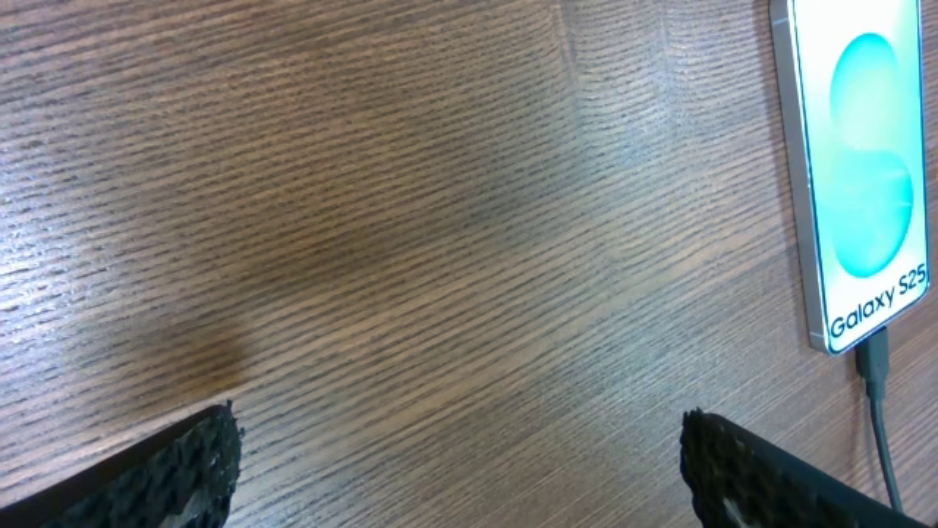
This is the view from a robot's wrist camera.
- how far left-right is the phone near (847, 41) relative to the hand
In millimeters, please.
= right: 135
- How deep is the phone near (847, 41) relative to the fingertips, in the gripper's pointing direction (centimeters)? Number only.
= 11.5
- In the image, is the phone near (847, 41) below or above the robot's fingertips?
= above
